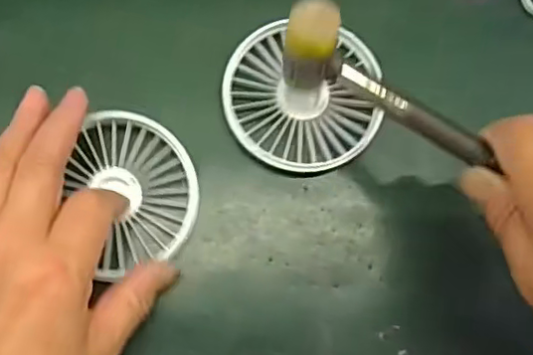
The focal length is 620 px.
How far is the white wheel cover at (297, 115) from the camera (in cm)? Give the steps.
Opposite edges: (223, 114), (383, 114)
Actual span ≈ 8.9 cm
Apparent span = 383 - 223 = 160 px
Distance from the camera = focal length × actual span / apparent span = 620 × 8.9 / 160 = 34.5 cm
